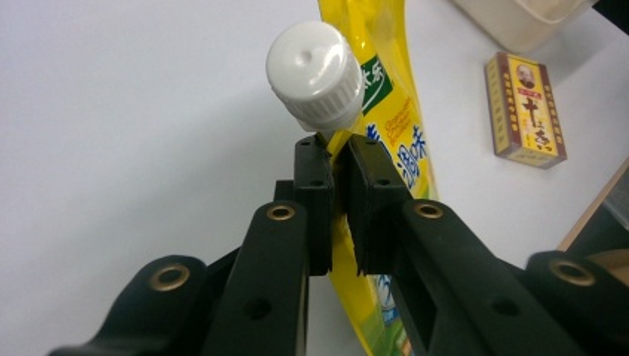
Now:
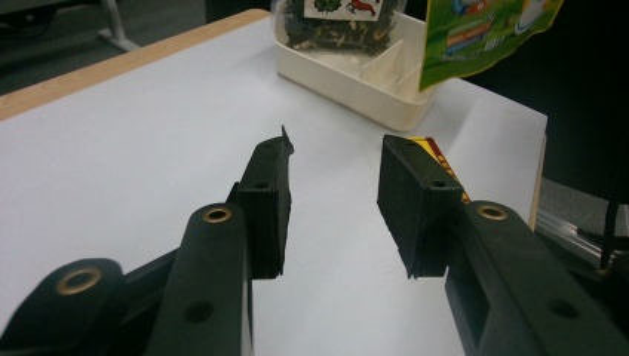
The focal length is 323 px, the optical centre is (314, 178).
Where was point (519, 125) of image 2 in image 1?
out of view
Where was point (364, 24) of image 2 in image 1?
out of view
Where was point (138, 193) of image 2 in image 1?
[250, 36]
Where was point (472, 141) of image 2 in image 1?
[585, 85]
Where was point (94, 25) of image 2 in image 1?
out of view
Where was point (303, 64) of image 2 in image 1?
out of view
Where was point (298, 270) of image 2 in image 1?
hidden
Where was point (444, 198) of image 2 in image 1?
on the gripper
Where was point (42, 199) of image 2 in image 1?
[170, 17]
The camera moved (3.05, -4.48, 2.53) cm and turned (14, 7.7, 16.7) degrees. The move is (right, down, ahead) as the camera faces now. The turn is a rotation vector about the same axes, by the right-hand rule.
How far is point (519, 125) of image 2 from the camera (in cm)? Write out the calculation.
Same point in image 1: out of view, so can't triangulate
Estimated depth ≈ 47.3 cm
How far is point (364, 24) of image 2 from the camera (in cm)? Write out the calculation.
Same point in image 1: out of view, so can't triangulate
Estimated depth ≈ 42.9 cm
